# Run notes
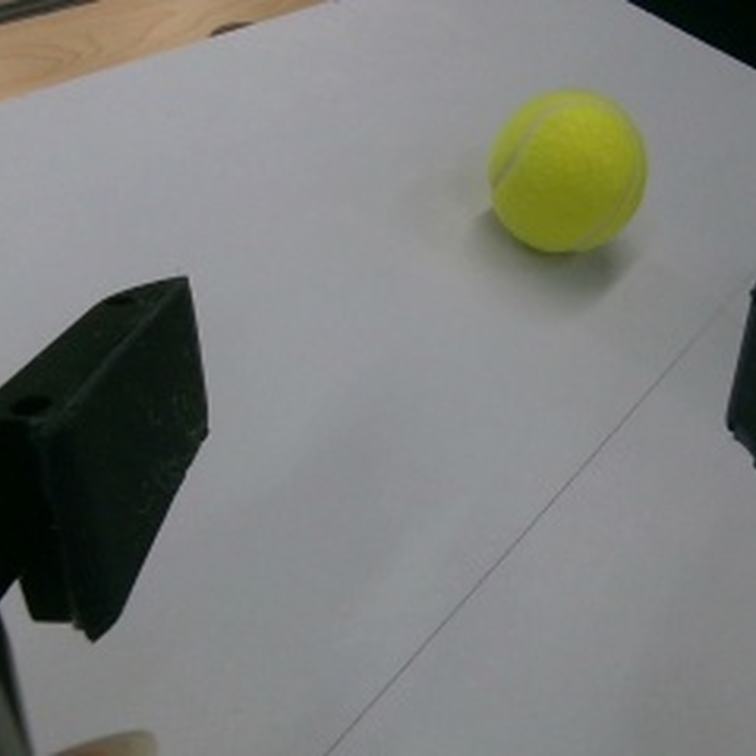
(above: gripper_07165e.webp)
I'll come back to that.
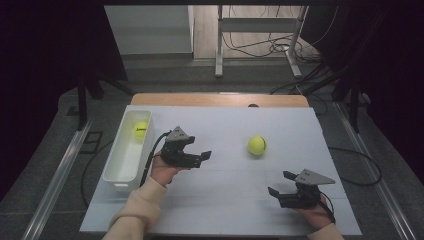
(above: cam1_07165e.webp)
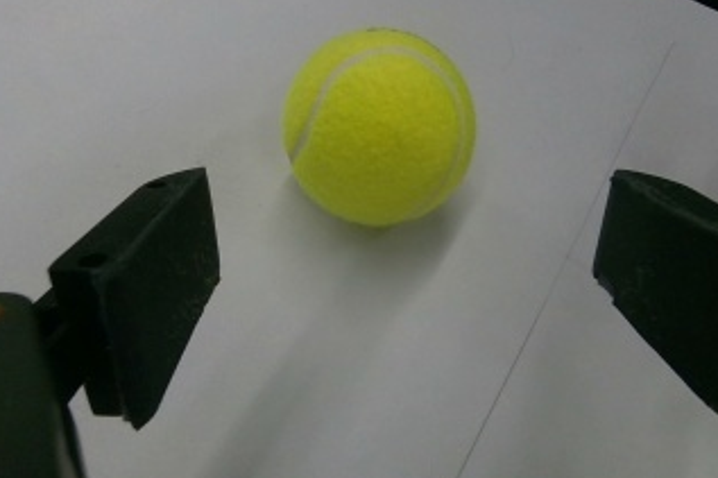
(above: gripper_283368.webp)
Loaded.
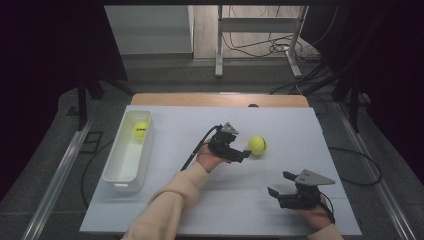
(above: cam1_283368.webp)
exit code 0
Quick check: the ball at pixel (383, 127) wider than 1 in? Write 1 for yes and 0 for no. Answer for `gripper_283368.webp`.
1
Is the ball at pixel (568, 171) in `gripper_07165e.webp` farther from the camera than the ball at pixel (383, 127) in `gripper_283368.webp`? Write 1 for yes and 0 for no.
1
